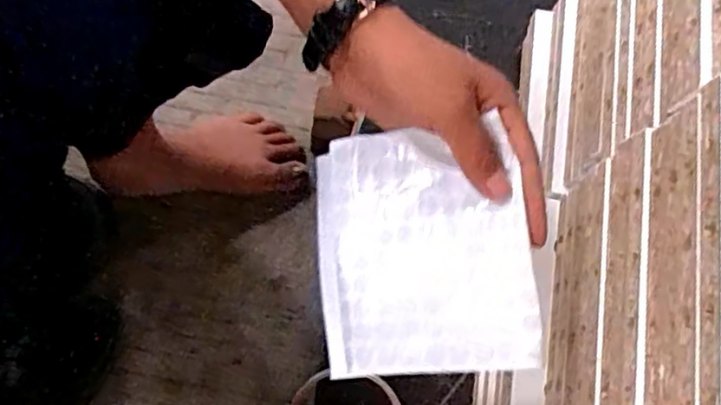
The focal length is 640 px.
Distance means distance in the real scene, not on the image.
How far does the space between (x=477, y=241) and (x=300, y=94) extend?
1.275ft

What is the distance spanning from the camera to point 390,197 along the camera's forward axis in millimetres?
336

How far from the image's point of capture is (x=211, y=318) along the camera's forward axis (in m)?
0.628

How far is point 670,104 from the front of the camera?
30.4 cm

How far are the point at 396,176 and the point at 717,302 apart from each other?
157 mm

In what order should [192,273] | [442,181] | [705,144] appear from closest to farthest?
1. [705,144]
2. [442,181]
3. [192,273]

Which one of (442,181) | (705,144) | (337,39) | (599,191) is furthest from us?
(599,191)

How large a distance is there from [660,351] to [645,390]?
0.068 ft

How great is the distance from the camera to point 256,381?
62.3 centimetres

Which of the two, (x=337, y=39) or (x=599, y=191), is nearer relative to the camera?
(x=337, y=39)

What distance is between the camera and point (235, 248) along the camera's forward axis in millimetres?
631

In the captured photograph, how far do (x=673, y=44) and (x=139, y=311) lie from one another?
19.93 inches

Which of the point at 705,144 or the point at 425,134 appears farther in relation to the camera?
the point at 425,134

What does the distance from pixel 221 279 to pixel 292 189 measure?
113 millimetres

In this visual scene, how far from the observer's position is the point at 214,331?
2.055 ft

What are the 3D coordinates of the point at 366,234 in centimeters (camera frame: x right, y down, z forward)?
(0.3, 1.7, 33.6)

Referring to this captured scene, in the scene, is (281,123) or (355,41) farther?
(281,123)

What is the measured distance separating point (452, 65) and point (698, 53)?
10.8 cm

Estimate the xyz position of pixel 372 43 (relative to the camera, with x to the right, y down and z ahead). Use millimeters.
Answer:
(5, -72, 289)

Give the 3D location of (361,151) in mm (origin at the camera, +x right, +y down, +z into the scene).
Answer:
(1, -28, 348)

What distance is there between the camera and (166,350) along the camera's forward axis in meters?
0.616

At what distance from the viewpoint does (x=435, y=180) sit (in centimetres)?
32.9

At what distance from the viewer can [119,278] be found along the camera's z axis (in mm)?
608
